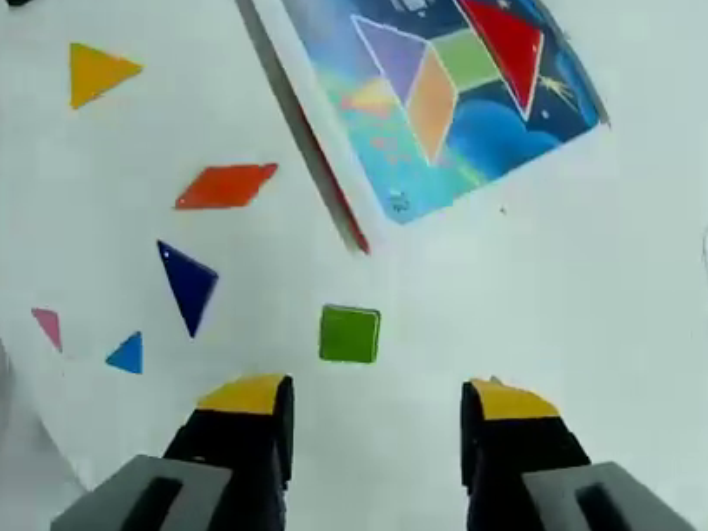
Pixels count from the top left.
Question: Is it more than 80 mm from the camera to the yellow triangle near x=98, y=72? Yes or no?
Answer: yes

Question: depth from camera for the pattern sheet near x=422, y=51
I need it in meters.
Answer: 0.165

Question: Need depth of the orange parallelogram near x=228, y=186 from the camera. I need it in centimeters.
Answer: 19.0

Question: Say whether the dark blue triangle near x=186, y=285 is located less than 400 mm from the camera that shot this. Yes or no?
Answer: yes

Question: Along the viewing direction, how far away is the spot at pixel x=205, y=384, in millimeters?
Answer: 199

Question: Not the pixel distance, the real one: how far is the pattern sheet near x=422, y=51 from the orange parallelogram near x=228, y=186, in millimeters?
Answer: 128

